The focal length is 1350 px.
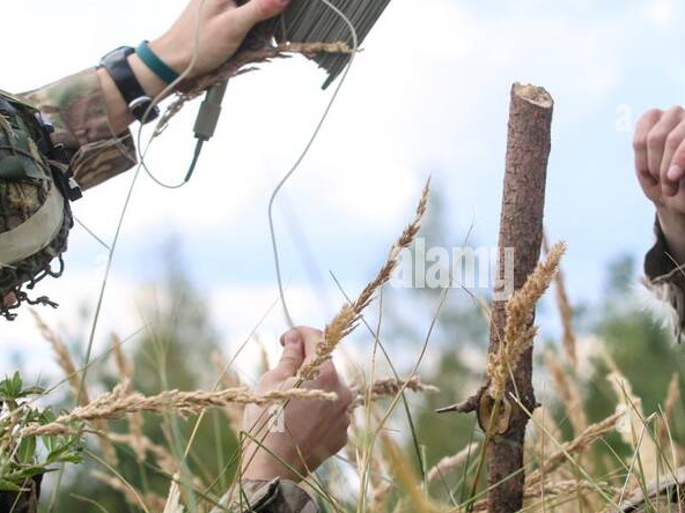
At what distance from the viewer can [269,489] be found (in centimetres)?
276

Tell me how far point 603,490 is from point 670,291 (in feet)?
5.41

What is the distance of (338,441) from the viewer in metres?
2.98

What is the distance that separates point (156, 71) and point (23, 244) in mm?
918

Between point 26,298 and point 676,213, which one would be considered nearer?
point 26,298

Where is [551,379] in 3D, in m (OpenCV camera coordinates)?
(0.66, 0.39, 4.24)

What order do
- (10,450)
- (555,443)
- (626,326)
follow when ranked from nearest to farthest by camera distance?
(10,450)
(555,443)
(626,326)

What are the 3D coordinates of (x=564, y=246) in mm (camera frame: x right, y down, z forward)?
(371, -17, 2243)

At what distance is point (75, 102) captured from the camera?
12.3 ft

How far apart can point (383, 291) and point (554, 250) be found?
0.41 metres

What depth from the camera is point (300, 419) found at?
291cm

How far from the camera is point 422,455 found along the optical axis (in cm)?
259

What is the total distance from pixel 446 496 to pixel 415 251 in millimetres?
1721

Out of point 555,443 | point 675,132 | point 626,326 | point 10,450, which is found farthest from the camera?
point 626,326

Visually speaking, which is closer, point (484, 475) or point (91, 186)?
point (484, 475)

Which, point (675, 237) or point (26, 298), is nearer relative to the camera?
point (26, 298)

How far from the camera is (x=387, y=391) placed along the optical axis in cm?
276

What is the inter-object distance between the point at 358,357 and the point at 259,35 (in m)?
0.88

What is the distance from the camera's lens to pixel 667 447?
4111 millimetres

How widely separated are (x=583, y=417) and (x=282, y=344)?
1.03 meters

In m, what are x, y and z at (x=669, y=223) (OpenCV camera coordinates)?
(0.96, -0.10, 3.90)

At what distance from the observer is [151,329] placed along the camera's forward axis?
2.87m

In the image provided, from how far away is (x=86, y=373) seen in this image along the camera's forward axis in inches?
105
